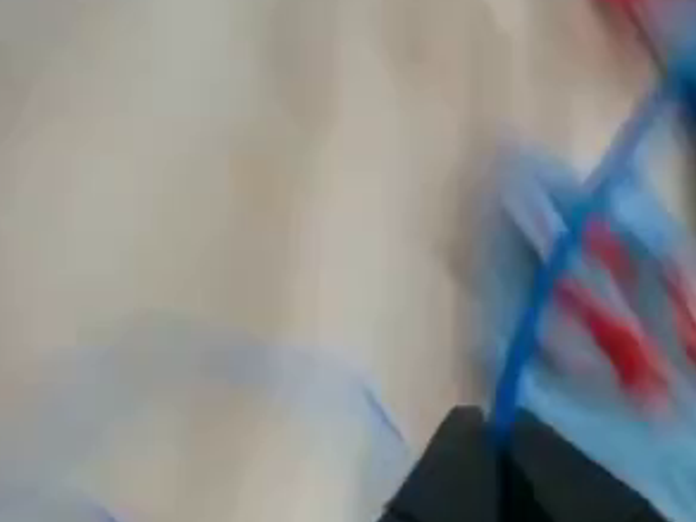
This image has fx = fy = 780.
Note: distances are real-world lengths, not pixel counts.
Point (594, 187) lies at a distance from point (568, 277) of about 10.5 cm.
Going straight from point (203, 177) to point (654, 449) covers 24.8 cm.
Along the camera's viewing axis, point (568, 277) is 38.0 cm out.
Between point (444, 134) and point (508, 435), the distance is 32.2 cm.
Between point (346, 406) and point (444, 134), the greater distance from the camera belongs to point (444, 134).
